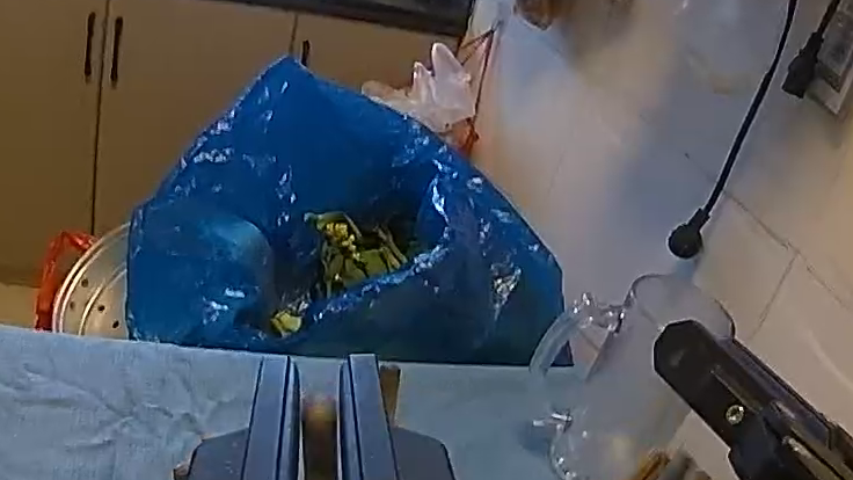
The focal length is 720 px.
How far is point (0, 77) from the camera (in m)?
1.331
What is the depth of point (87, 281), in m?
0.848
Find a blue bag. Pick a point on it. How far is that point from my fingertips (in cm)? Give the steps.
Where the fingertips would meet: pixel (319, 379), depth ≈ 13.1 cm
Blue bag: pixel (224, 242), depth ≈ 73.4 cm
Ahead = object depth − fingertip depth = 73.4 − 13.1 = 60.3 cm
Right of the fingertips ≈ -10.0 cm
Down from the fingertips ≈ 1.6 cm
Distance = √(ahead² + right² + down²) = √(60.3² + (-10.0)² + 1.6²) = 61.1 cm
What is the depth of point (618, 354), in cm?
42.9
